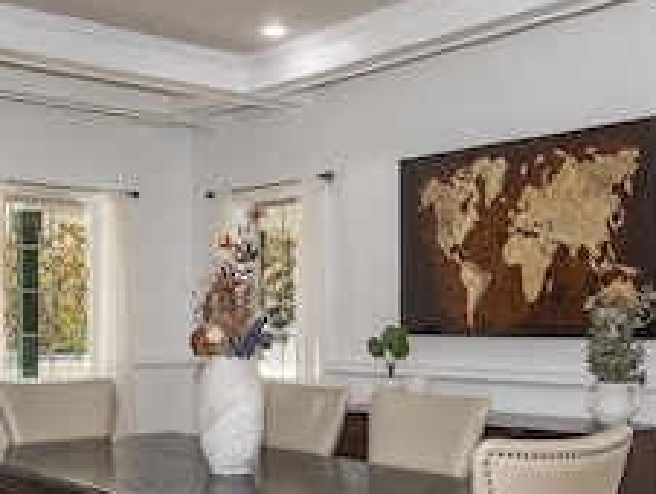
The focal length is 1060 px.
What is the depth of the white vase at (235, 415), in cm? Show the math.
Edges: (230, 355), (229, 476)
Physical size ≈ 38.8 cm
Size in the image = √((230 - 229)² + (476 - 355)²) = 121 px
Distance from the camera = focal length · physical size / size in the image = 1060 · 38.8 / 121 = 339.9 cm
